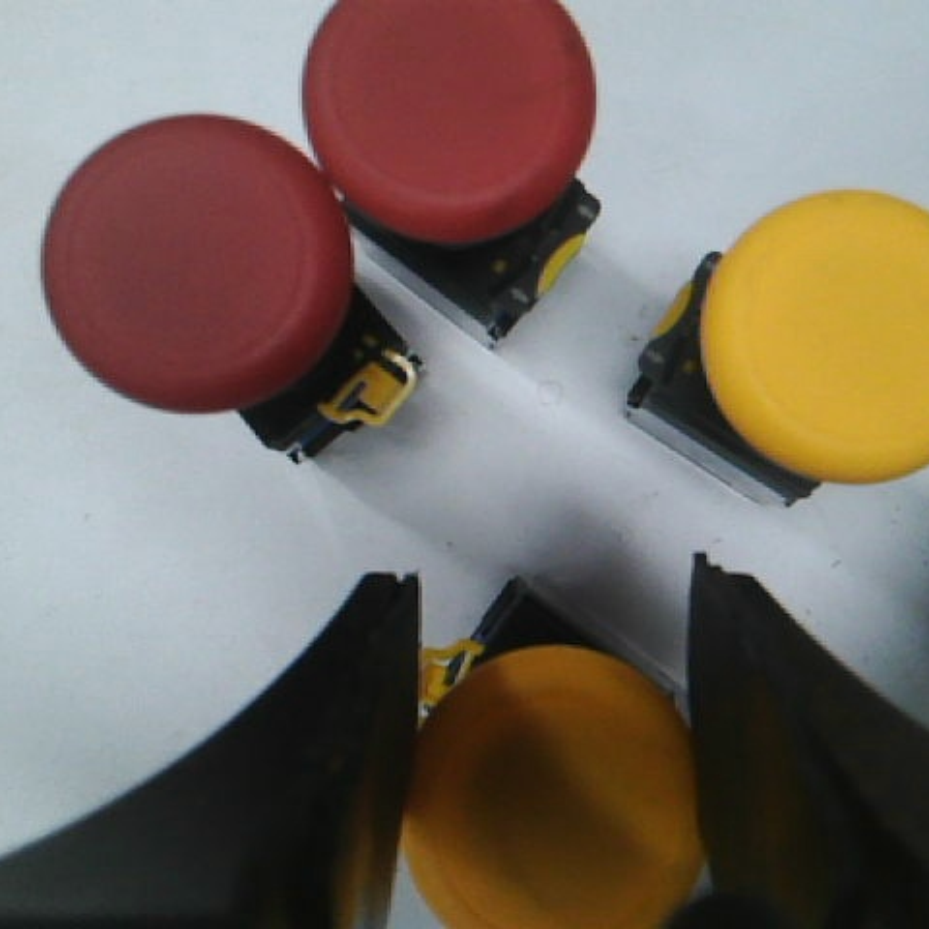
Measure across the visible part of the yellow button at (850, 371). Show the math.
Physical size ≈ 3.8 cm
Edges: (850, 190), (850, 480)
Apparent size = 480 - 190 = 290 px
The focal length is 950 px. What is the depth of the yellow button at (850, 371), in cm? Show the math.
Distance from the camera = focal length × physical size / apparent size = 950 × 3.8 / 290 = 12.4 cm
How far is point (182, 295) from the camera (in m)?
0.119
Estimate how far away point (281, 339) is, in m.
0.120
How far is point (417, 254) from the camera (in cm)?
16.1
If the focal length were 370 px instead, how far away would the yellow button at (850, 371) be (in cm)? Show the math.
Distance from the camera = focal length × physical size / apparent size = 370 × 3.8 / 290 = 4.8 cm
